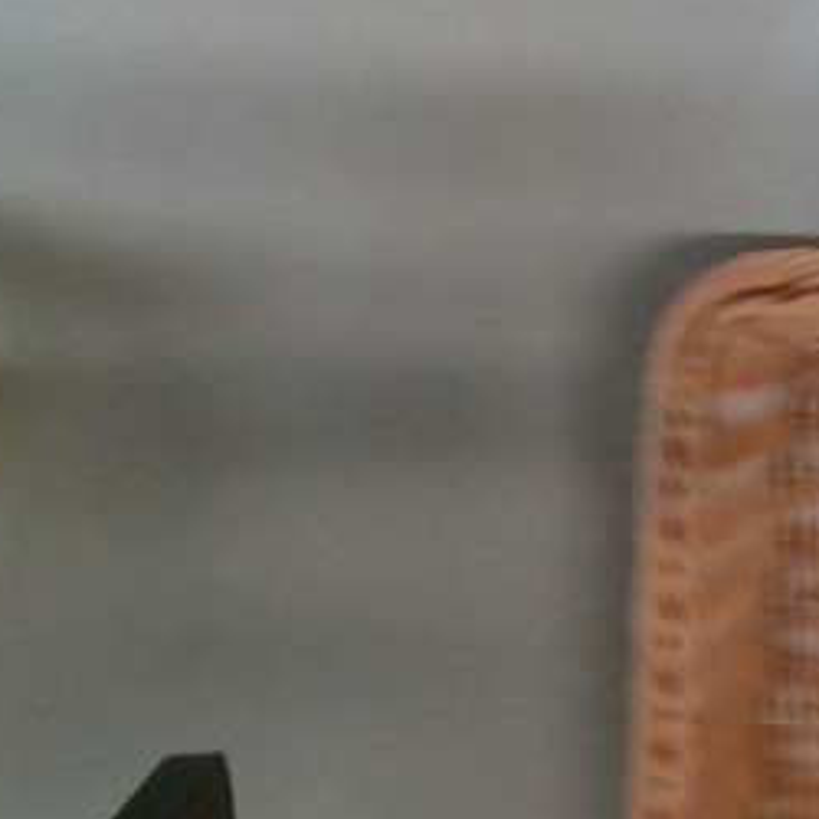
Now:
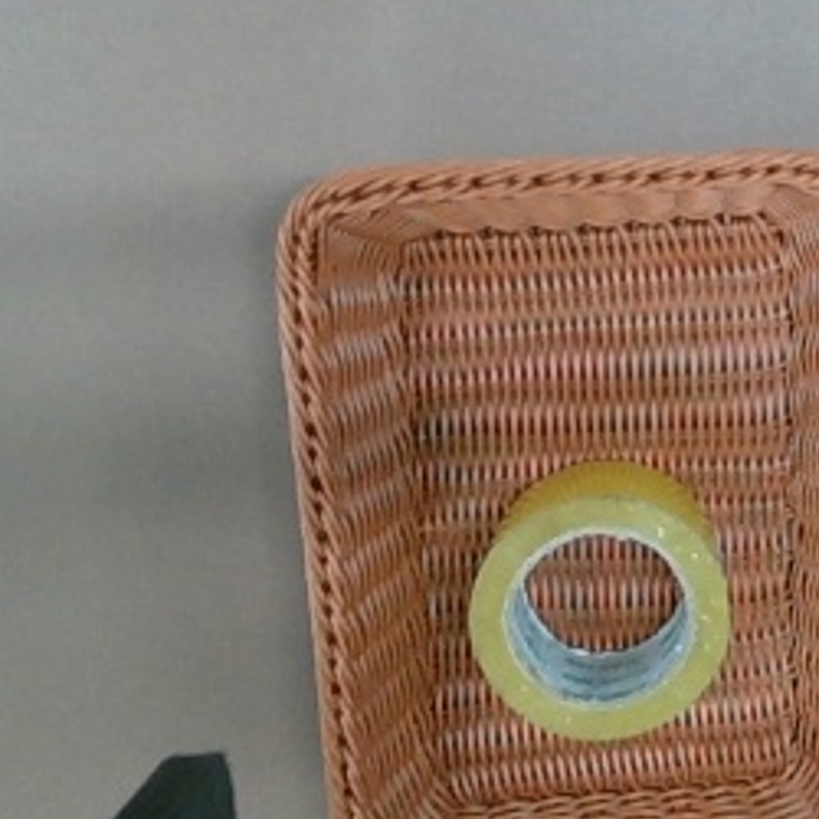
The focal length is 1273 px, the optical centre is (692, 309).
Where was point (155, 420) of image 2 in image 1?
[423, 538]
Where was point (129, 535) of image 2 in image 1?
[369, 682]
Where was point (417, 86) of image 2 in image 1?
out of view
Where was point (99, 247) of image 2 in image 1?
[376, 299]
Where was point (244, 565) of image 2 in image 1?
[516, 737]
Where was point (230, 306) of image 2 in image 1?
[544, 397]
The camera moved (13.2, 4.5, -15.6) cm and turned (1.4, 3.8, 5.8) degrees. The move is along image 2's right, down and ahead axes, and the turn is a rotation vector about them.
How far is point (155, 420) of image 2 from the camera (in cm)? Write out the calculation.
Match in image 1: (423, 538)
Lens distortion: small
Without the rotation = (423, 538) rotated by (-1.4, -3.8, -5.8) degrees = (359, 605)
Parallax in x = 359 - 155 = 204 px
Pixels from centre = 359 - 692 = -333 px
Depth = (focal length · move right - pixels from centre · move ahead) / parallax = (1273 · 13.2 - (-333) · (-15.6)) / 204 = (16803.6 - 5194.8) / 204 = 11608.8 / 204 = 56.9 cm
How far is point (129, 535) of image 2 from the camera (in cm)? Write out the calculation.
Match in image 1: (369, 682)
Lens distortion: small
Without the rotation = (369, 682) rotated by (-1.4, -3.8, -5.8) degrees = (317, 759)
Parallax in y = 759 - 535 = 224 px
Pixels from centre = 759 - 309 = 450 px
Depth = (focal length · move down - pixels from centre · move ahead) / parallax = (1273 · 4.5 - 450 · (-15.6)) / 224 = (5728.5 - (-7020)) / 224 = 12748.5 / 224 = 56.9 cm
